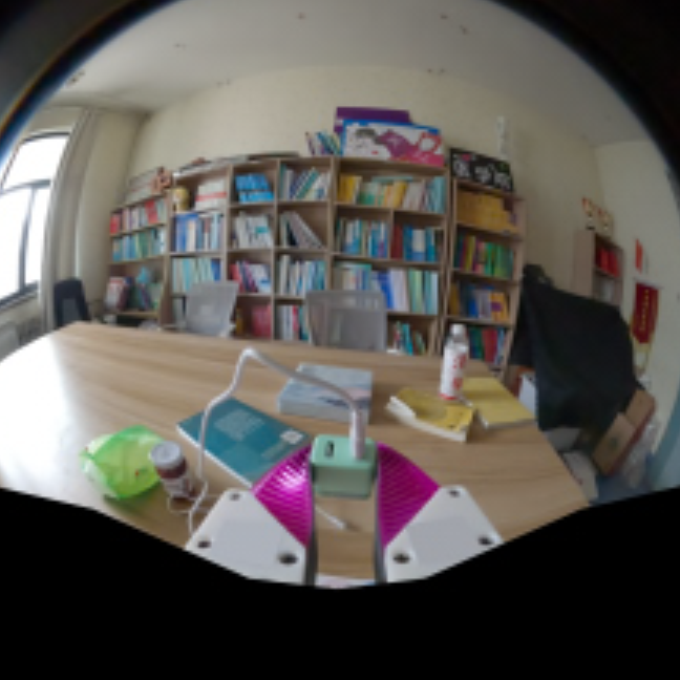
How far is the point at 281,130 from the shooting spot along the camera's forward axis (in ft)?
5.93

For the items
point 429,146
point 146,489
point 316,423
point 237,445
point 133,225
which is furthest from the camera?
point 133,225

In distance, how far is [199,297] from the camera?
6.384 feet

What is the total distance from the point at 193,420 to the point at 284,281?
1557mm

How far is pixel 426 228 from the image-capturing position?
1.82 m

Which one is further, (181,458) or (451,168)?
(451,168)

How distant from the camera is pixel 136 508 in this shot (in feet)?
0.91

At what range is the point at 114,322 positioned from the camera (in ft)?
6.54

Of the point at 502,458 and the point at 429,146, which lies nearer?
the point at 502,458

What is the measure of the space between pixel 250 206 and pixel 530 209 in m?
2.31

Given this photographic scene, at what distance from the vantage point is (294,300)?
2.04m

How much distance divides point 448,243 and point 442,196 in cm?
35.4

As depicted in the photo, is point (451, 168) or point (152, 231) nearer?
point (451, 168)

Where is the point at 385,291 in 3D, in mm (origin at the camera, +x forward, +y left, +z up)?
(1906, -322, 344)

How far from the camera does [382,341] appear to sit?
1.59 m

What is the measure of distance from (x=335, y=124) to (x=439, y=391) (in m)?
2.11

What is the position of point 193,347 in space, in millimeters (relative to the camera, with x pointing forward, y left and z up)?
(978, 576, -31)

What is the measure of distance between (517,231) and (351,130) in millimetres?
1476

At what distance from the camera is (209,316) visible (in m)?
1.93

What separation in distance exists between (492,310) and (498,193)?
2.989 ft

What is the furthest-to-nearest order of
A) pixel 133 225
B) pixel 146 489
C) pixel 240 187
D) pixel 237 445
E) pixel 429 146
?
pixel 133 225 > pixel 240 187 > pixel 429 146 > pixel 237 445 > pixel 146 489

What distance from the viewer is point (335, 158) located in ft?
5.30

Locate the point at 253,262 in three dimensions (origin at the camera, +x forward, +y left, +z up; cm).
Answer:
(199.9, 66.7, 59.6)
